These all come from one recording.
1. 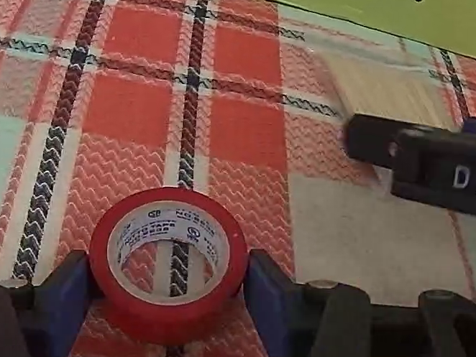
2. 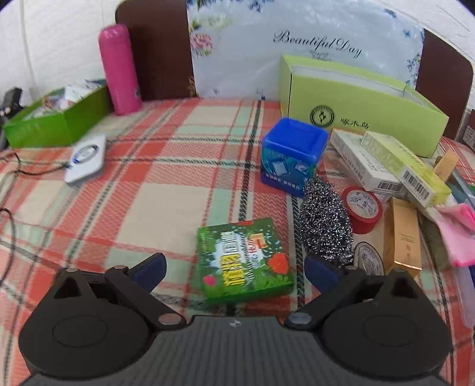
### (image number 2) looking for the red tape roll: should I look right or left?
right

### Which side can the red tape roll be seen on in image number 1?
left

